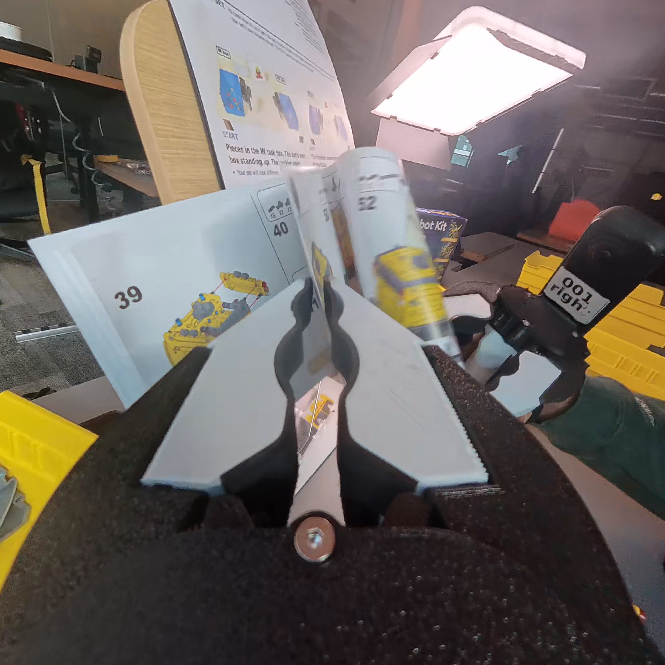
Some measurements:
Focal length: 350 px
Prompt: If you measured from the camera, how much farther would point <544, 10> be than point <124, 476>? Use a full sentence.
Response: From the viewpoint, point <544, 10> is farther than point <124, 476> by approximately 329.4 centimetres.

Prompt: I'm trying to figure out how much farther back point <522, 417> is than point <591, 614>. Any idea? Use a full sentence.
Response: Taking point <591, 614> as the reference, point <522, 417> is farther away by 15.3 centimetres.

Prompt: Check which of point <285, 460> and point <297, 184> is farther from the camera. Use a full sentence.
Response: Measured from the camera, the farther of point <285, 460> and point <297, 184> is point <297, 184>.

Prompt: what depth is point <371, 420> at
Use a full sentence.
Response: The distance from the camera to point <371, 420> is 7.7 centimetres.

Prompt: What's the length of the vector from point <544, 10> to point <285, 460>? Use a full sentence.
Response: The actual distance between point <544, 10> and point <285, 460> is close to 505.9 centimetres.

Prompt: Roughly how far is point <591, 614> from point <124, 476> in the actual scene? Use a full sentence.
Response: The actual distance between point <591, 614> and point <124, 476> is close to 7.5 centimetres.

